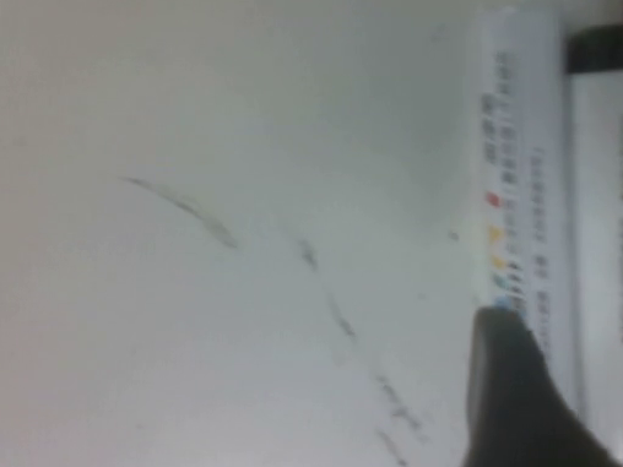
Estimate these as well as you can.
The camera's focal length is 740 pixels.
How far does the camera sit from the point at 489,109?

15.5 cm

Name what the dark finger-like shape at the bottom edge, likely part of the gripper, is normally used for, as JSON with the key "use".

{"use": "gripping and holding objects"}

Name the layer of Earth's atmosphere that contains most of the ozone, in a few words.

The stratosphere

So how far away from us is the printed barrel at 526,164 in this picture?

16.1 cm

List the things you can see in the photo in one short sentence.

A pale, marked surface, a white strip with blurry print and small coloured marks, a pale object with a black band, and a dark blurry shape at the bottom edge are in view.

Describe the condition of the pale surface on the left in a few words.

Marked with dark streaks

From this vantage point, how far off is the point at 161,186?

15.3 cm

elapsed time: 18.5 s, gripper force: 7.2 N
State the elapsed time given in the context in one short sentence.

The elapsed time is 18.5 s.

